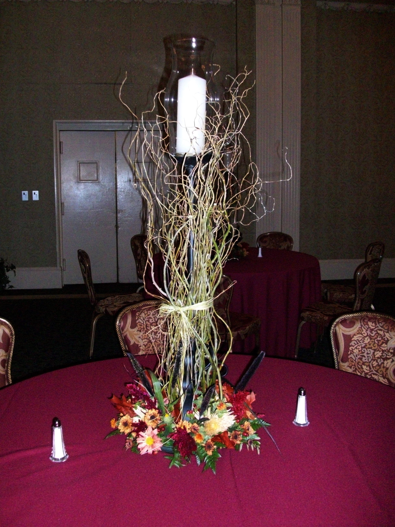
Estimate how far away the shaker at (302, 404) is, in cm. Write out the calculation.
Edge pixels: (301, 387), (301, 426)
Actual size ≈ 11.5 cm
Apparent size = 426 - 387 = 39 px
Focal length ≈ 520 px
Distance from the camera = focal length × actual size / apparent size = 520 × 11.5 / 39 = 153.3 cm
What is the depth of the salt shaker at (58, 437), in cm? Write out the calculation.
Edge pixels: (58, 417), (54, 461)
Actual size ≈ 11.2 cm
Apparent size = √((58 - 54)² + (461 - 417)²) = 44 px
Distance from the camera = focal length × actual size / apparent size = 520 × 11.2 / 44 = 132.4 cm
